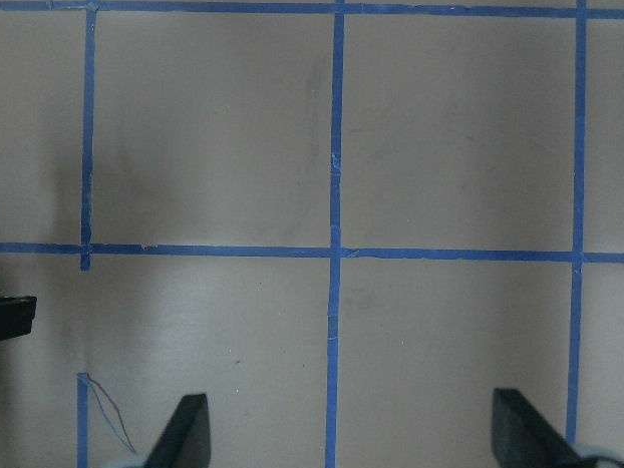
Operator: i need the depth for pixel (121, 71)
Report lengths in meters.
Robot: 0.458
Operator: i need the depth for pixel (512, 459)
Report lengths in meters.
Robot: 0.130
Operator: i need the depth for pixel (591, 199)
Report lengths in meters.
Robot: 0.458
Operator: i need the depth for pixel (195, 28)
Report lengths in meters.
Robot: 0.457
